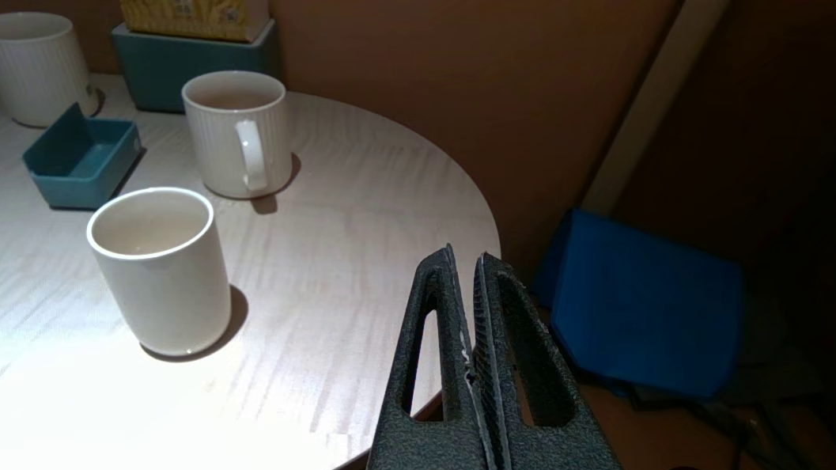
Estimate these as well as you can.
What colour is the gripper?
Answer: Black or dark grey
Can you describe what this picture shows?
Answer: A dark gripper is held near the edge of a round, pale table with white cups and teal containers on it, and a blue object sits in the shadows to the right.
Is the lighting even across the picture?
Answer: No, the lower left of the table is very bright while the right side of the picture is dark.
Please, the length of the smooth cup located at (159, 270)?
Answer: About 11.7 centimetres.
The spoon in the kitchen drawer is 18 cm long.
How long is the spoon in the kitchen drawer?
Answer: The spoon in the kitchen drawer is 18 cm long.
